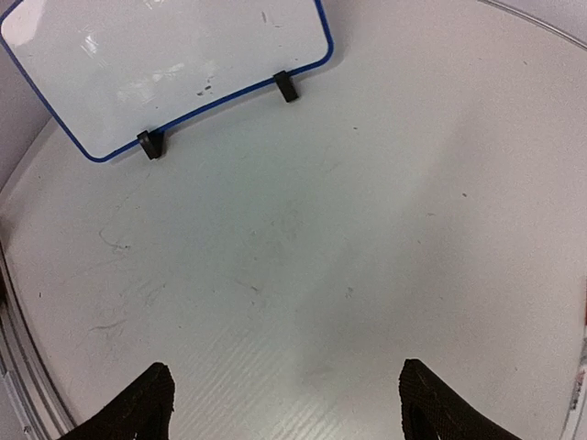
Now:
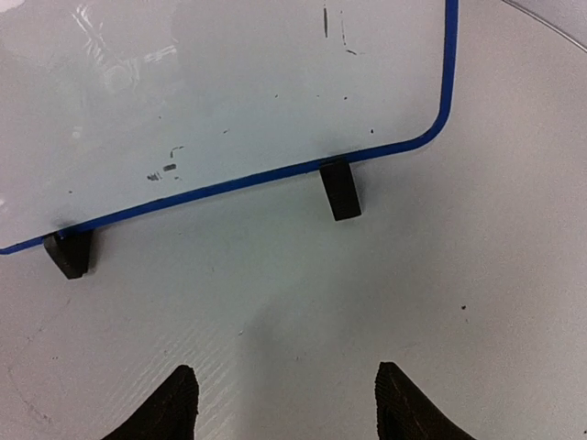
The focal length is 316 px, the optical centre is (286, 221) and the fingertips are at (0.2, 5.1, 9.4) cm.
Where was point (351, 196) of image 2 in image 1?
[292, 90]
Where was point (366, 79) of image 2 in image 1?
[286, 36]
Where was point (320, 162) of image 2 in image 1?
[275, 77]
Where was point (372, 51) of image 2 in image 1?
[286, 24]
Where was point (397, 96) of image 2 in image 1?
[303, 41]
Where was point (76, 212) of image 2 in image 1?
[158, 118]
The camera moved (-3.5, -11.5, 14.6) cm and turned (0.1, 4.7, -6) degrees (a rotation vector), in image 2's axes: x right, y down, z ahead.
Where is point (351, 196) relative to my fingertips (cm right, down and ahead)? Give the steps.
Match in image 1: (292, 90)
Lens distortion: too large to triangulate
Estimated depth ≈ 14.1 cm
Right of the camera = (x − centre x) × depth ÷ focal length = (351 − 286) × 14.1 ÷ 316 = 2.9 cm
Down from the camera = (y − centre y) × depth ÷ focal length = (196 − 221) × 14.1 ÷ 316 = -1.1 cm
Offset = (right, down, depth) − fingertips = (2.9, -1.1, 14.1) − (0.2, 5.1, 9.4) = (2.7, -6.2, 4.7) cm
If I closed now, would that point be between the fingertips? no
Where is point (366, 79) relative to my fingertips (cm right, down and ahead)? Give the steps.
Match in image 1: (286, 36)
Lens distortion: noticeable, but triangulation still works here
Without the rotation = (286, 36) rotated by (-0.1, -4.7, 6) degrees = (279, 36)
Shift in x = 279 − 366 = -87 px
Pixels from centre = 279 − 286 = -7 px
Depth = (focal length × move right − pixels from centre × move ahead) ÷ shift = (316 × (-3.5) − (-7) × 14.6) ÷ (-87) = (-1106 − (-102.2)) ÷ (-87) = -1003.8 ÷ (-87) = 11.5 cm
Right of the camera ≈ 3.2 cm
Down from the camera ≈ -5.7 cm
Offset = (right, down, depth) − fingertips = (3.2, -5.7, 11.5) − (0.2, 5.1, 9.4) = (3.0, -10.8, 2.1) cm
If I closed now, would that point be between the fingertips? no
